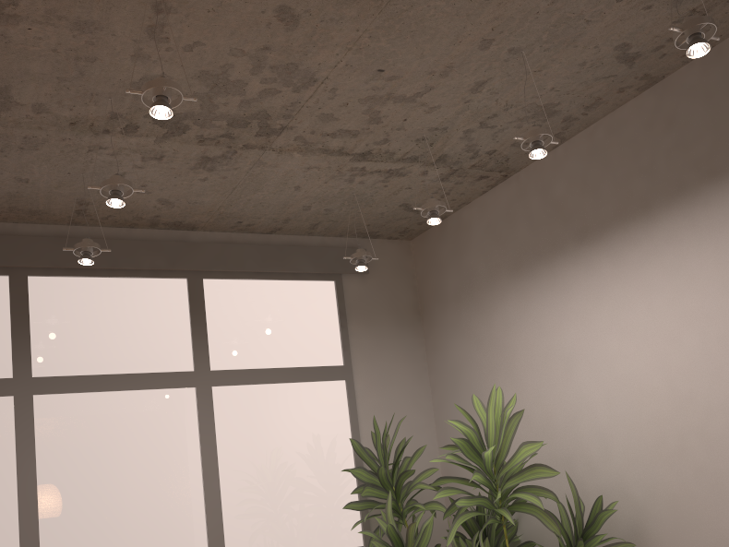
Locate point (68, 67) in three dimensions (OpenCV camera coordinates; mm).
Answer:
(-1145, -792, 3252)

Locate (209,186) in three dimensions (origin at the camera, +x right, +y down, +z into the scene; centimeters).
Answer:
(-85, -47, 456)

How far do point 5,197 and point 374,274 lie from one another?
2427mm

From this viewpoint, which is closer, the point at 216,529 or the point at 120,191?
the point at 120,191

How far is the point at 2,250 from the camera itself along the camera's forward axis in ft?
15.2

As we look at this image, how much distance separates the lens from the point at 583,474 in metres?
4.29

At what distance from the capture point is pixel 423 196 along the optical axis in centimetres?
509

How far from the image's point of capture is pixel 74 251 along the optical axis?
4096 millimetres

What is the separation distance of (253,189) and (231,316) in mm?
927

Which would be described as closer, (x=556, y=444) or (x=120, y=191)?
(x=120, y=191)

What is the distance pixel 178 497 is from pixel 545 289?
96.7 inches

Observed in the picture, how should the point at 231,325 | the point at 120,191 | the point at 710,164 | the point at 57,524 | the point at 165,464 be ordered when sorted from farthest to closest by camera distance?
the point at 231,325 > the point at 165,464 > the point at 57,524 > the point at 710,164 > the point at 120,191

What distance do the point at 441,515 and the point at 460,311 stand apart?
1.41m

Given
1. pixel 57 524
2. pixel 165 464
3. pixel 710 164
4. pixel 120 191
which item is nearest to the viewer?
pixel 120 191

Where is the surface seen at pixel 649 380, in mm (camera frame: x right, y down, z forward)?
(1385, 521, 3918)

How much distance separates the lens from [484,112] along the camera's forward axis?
13.3 ft

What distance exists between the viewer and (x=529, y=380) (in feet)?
15.5

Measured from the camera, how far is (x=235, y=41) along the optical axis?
3.20 m

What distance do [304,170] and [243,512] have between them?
2080 millimetres

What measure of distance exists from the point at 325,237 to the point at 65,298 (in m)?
1.77

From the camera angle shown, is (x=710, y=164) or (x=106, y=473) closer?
(x=710, y=164)

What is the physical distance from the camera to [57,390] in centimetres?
458

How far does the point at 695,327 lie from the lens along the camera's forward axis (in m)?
3.69
